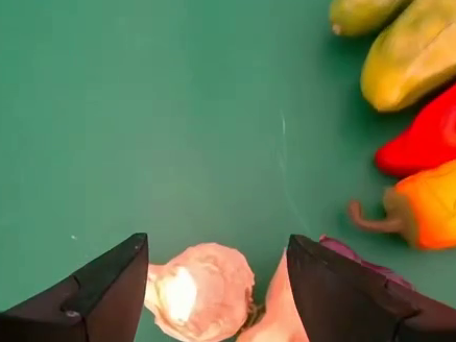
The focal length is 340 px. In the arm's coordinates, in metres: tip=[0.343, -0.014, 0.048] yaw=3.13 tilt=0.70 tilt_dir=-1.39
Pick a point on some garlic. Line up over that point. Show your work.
Garlic: at (201, 292)
Spot straight below the gripper: (224, 259)
Offset right in the image ≈ -0.008 m
Offset up in the image ≈ -0.012 m
Image right, in the arm's axes = (cos(yaw), sin(yaw)) = (cos(3.13), sin(3.13)) = (-1.000, 0.012)
Image up, in the arm's axes = (-sin(yaw), cos(yaw)) = (-0.012, -1.000)
Move = offset right · image right + offset up · image up = -0.008 · (-1.000, 0.012) + (-0.012) · (-0.012, -1.000) = (0.008, 0.012) m
Target = tip + move = (0.343, -0.014) + (0.008, 0.012) = (0.351, -0.002) m
Length of the move = √(0.008² + 0.012²) = 0.014 m
Lined up before moving (within 0.02 m)? 0.014 < 0.02, so yes
